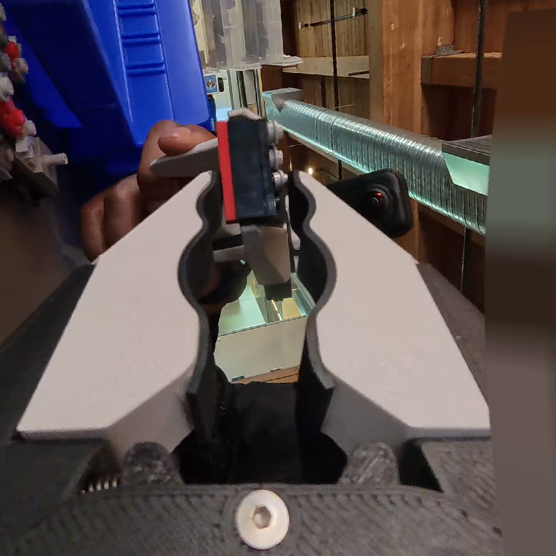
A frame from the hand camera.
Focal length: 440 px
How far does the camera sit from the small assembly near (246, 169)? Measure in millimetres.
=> 136
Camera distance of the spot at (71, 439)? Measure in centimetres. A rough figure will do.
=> 7
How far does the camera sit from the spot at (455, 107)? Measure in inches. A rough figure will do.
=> 152
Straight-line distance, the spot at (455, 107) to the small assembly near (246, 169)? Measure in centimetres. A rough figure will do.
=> 432
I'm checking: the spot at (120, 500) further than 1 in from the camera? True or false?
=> True
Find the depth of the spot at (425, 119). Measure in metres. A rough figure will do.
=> 3.95
